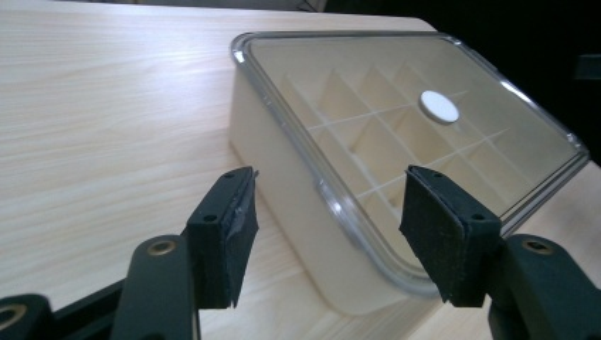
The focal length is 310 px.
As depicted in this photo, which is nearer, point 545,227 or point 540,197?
point 540,197

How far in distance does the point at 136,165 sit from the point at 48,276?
0.085 m

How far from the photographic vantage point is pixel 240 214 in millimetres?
82

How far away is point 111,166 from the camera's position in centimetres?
21.2

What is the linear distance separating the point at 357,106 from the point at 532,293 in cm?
23.6

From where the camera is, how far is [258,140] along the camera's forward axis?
207mm

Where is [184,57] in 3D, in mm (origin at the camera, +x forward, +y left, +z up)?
(309, 115, 113)

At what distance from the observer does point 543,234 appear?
13.00 inches

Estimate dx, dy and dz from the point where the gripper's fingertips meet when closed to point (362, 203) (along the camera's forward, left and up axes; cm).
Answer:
(9.6, -3.2, -1.6)

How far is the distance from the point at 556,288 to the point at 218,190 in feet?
0.250

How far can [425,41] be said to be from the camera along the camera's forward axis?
0.350 metres

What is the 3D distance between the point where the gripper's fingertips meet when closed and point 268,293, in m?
0.113

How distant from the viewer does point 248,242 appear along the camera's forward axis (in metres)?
0.090

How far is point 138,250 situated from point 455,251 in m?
0.073

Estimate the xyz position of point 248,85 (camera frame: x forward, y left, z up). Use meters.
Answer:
(0.195, 0.032, 0.053)

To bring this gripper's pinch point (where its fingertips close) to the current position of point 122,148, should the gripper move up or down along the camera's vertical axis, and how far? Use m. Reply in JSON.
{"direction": "up", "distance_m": 0.022}

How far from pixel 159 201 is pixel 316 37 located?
17.8cm

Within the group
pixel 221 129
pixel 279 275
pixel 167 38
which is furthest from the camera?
pixel 167 38

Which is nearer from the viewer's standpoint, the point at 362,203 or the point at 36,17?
the point at 362,203

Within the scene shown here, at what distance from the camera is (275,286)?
0.199 meters

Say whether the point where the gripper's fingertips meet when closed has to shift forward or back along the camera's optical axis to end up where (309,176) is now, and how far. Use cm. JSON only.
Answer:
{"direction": "forward", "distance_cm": 5.5}

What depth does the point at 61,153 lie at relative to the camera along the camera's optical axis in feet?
0.673

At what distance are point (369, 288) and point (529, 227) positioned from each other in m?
0.270

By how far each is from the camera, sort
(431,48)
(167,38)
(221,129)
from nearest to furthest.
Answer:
(221,129) < (167,38) < (431,48)

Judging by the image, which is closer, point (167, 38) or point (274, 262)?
point (274, 262)

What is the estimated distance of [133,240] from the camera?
0.188m

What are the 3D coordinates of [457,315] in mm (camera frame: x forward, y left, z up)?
(232, -120, -111)
